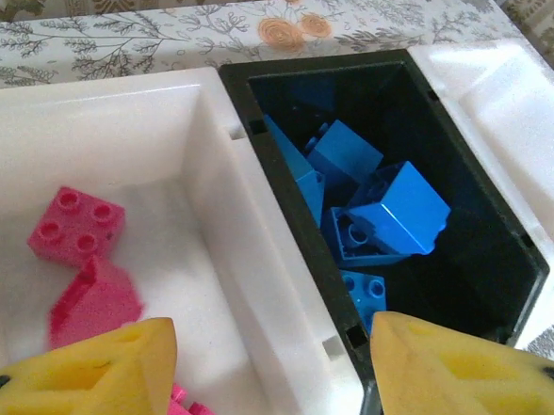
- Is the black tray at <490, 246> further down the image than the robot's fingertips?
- No.
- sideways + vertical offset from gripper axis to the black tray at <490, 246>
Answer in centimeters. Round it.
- Right: 11 cm, down: 3 cm.
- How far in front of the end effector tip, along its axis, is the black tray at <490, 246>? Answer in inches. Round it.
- 4 in.
